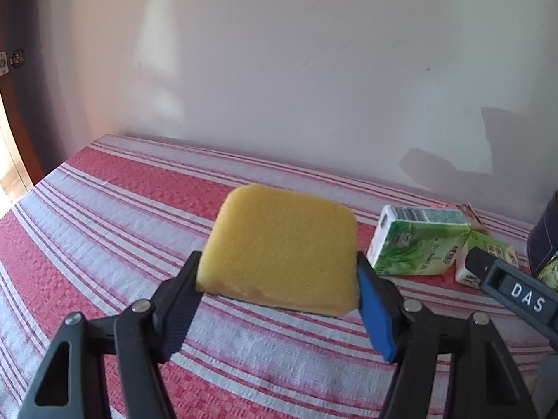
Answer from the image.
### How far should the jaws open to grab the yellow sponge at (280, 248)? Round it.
About 6 centimetres.

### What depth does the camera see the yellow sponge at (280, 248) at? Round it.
Its depth is about 10 centimetres.

